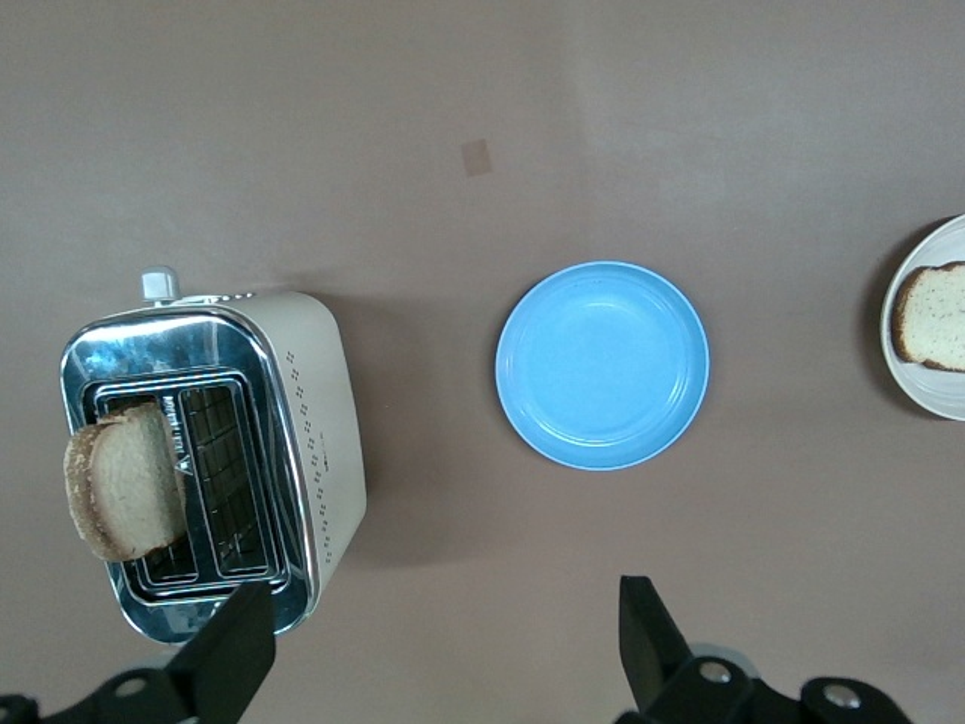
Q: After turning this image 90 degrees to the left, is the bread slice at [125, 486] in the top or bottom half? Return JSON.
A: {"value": "bottom"}
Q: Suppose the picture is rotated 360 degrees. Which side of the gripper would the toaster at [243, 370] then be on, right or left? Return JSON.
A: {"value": "left"}
